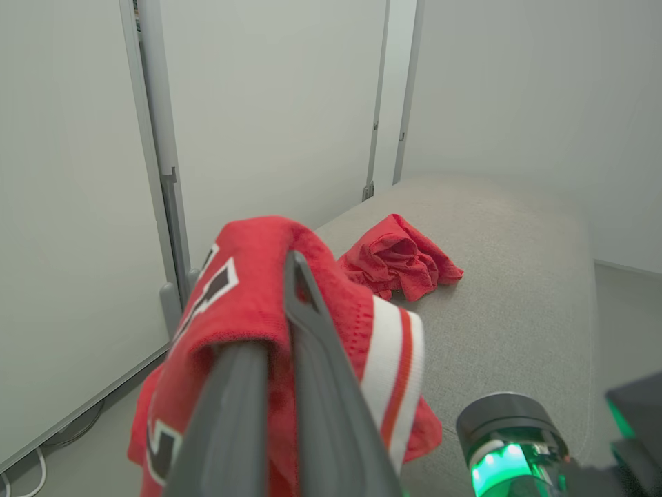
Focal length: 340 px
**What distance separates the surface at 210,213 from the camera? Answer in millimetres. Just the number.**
809

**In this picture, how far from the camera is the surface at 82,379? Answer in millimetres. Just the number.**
619

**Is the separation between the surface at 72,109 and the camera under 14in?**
no

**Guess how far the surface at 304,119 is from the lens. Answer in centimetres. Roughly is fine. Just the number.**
103

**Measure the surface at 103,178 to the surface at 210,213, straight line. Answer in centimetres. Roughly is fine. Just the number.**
28

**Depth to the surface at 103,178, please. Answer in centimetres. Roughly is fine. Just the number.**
55

